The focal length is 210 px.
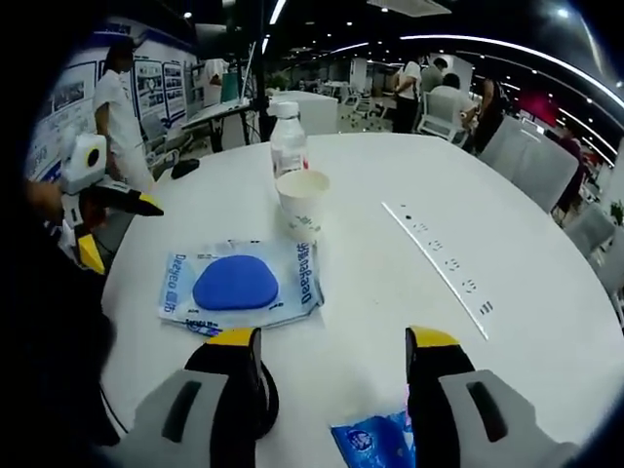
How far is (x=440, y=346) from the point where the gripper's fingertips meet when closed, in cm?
6.5

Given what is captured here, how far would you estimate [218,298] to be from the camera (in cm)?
22.1

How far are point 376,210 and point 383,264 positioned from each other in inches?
5.05

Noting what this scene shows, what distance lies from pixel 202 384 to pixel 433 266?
0.31 meters

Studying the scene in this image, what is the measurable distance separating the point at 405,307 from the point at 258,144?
679 millimetres

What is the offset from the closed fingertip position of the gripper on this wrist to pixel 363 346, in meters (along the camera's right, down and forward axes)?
(0.025, 0.061, 0.074)

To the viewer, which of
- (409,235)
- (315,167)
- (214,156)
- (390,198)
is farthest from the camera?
(214,156)

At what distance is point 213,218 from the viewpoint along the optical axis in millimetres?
348

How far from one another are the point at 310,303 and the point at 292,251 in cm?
8.4

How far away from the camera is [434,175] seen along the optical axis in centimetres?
50.7

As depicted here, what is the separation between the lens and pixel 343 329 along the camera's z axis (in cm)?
21.6

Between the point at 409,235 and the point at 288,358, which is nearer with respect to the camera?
the point at 288,358

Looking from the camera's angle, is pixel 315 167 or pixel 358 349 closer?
pixel 358 349

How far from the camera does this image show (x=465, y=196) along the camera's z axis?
44.3cm

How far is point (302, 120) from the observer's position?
1.92m

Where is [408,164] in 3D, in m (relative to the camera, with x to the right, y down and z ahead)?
(0.231, -0.221, 0.551)

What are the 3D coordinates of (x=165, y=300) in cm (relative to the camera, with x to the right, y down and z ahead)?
(-23.3, 8.7, 21.5)

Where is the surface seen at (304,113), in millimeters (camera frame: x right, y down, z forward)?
(-262, -1317, 1872)

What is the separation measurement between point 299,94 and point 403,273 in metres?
2.98

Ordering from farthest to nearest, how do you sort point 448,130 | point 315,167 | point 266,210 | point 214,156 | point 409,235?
point 448,130 → point 214,156 → point 315,167 → point 266,210 → point 409,235

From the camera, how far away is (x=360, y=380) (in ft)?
0.57

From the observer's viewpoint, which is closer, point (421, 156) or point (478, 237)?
point (478, 237)

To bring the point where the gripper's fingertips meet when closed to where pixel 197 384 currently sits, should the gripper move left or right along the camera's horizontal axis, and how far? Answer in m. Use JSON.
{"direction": "left", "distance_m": 0.061}

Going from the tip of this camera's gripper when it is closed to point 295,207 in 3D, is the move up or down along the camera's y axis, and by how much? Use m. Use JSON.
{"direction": "up", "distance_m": 0.099}

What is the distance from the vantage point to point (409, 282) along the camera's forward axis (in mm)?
263

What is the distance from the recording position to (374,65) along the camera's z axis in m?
3.72

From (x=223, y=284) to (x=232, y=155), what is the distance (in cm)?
51.4
